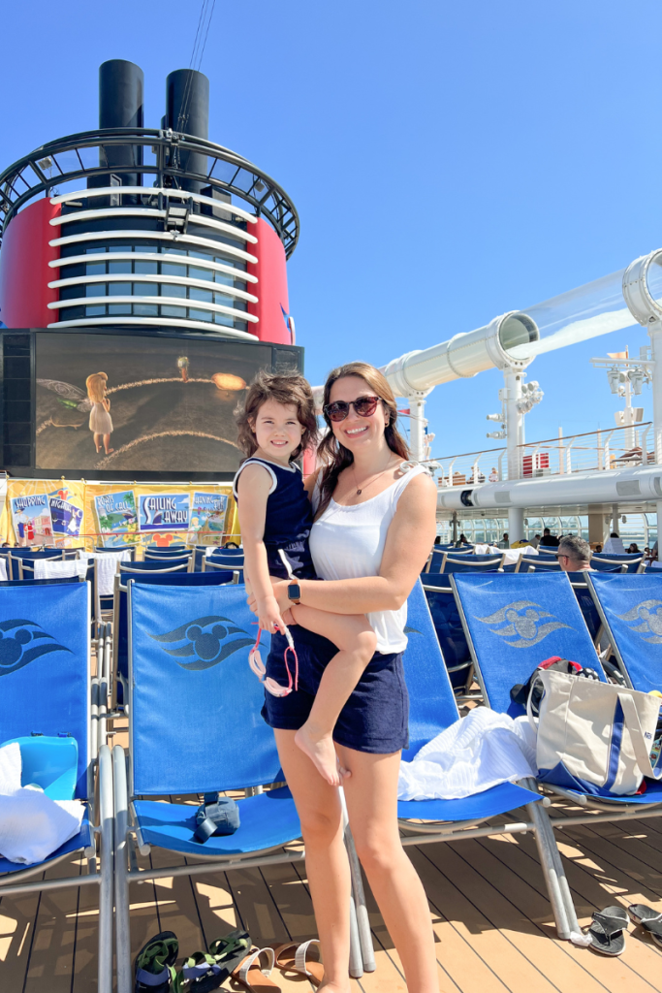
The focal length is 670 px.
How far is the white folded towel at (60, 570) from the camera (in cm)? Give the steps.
Edge pixels: (33, 569), (88, 568)
Physical size: about 38.2 cm
Size in the image = sqrt((88 - 33)^2 + (569 - 568)^2) = 55 px
Depth = focal length * physical size / size in the image = 670 * 38.2 / 55 = 465.3 cm
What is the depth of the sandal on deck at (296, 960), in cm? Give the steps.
Edge pixels: (316, 938), (316, 988)
Physical size: about 12.4 cm
Size in the image = 988 - 938 = 50 px
Depth = focal length * physical size / size in the image = 670 * 12.4 / 50 = 166.2 cm
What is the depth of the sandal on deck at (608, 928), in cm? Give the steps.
Edge pixels: (611, 906), (611, 956)
Physical size: about 13.6 cm
Size in the image = 956 - 906 = 50 px
Depth = focal length * physical size / size in the image = 670 * 13.6 / 50 = 182.2 cm
